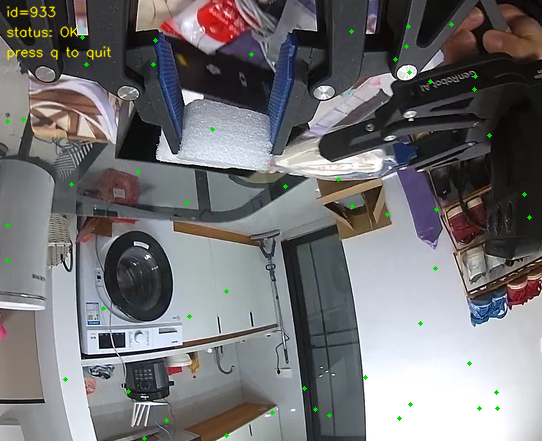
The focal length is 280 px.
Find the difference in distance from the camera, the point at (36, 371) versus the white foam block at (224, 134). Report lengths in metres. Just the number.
0.95
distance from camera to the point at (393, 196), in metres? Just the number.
1.56
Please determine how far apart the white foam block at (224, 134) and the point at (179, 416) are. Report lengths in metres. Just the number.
2.48
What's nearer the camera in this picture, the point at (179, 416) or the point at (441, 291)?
point at (441, 291)
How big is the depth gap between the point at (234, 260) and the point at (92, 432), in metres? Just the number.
1.43
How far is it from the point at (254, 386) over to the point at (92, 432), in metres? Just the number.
1.89
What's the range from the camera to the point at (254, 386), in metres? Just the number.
2.48
